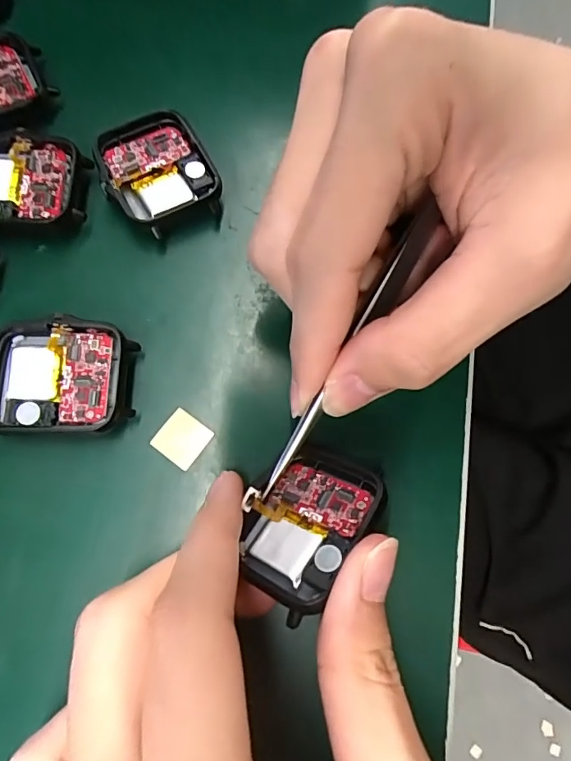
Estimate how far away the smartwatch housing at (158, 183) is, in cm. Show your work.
Edges: (115, 128), (161, 240)
Real size ≈ 4.5 cm
Size in the image = √((161 - 115)² + (240 - 128)²) = 121 px
Focal length ≈ 470 px
Distance = focal length · real size / size in the image = 470 · 4.5 / 121 = 17.5 cm
